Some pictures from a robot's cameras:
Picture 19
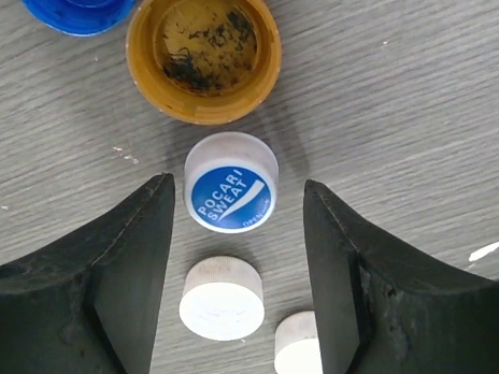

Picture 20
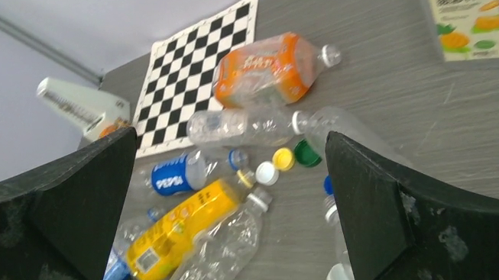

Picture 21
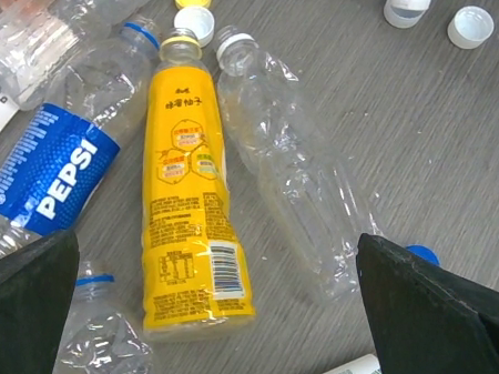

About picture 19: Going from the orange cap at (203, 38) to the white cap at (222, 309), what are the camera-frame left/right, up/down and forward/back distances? right by 3 mm, down by 90 mm, forward by 39 mm
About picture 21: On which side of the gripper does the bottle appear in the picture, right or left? right
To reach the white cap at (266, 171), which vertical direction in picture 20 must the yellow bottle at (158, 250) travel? up
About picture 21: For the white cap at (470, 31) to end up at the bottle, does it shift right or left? left
